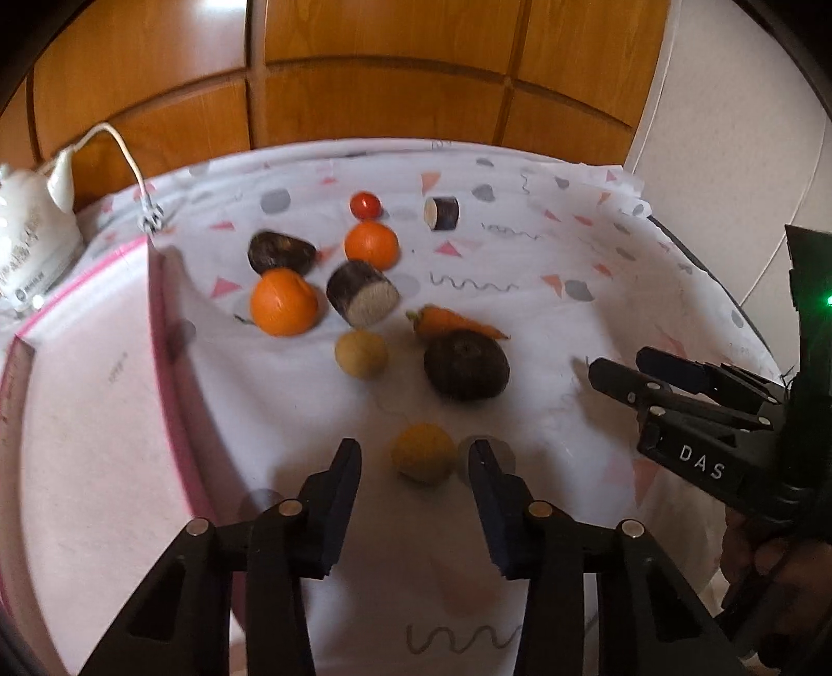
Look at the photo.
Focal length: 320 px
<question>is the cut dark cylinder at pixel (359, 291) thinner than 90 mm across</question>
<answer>yes</answer>
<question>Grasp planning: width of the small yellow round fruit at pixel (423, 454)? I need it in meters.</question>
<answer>0.027 m</answer>
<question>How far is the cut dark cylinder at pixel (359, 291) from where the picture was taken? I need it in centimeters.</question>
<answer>16.8 cm</answer>
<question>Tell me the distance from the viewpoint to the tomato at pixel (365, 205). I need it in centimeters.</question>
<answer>26.7 cm</answer>
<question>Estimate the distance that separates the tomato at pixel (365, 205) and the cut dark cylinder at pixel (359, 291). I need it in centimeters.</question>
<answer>14.7 cm</answer>
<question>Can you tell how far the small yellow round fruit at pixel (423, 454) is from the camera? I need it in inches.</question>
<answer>5.0 in</answer>
